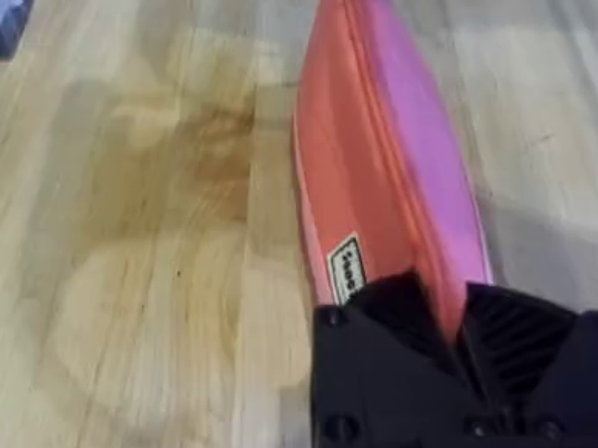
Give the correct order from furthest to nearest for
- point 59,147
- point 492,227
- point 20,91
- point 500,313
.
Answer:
1. point 20,91
2. point 59,147
3. point 492,227
4. point 500,313

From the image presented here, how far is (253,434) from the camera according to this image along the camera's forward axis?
0.244 meters

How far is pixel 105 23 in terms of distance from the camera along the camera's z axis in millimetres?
396

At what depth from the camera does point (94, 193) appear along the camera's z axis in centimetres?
31.4

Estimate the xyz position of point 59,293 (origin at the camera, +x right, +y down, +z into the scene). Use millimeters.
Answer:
(-119, 34, 279)

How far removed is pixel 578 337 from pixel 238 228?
202 millimetres

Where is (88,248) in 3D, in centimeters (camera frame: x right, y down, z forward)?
(-11.0, 1.3, 29.4)

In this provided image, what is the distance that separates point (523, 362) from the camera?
132mm

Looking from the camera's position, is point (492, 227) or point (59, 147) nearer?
point (492, 227)

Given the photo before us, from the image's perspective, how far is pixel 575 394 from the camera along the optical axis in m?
0.110

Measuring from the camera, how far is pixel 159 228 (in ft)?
0.992

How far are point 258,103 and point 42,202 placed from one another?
140mm

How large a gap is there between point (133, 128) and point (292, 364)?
176 mm

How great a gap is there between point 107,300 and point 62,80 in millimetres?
165

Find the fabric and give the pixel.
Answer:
(376, 137)

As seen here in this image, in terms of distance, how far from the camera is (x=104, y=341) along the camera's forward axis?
26.6 centimetres

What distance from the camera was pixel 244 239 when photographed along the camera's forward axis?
0.300m
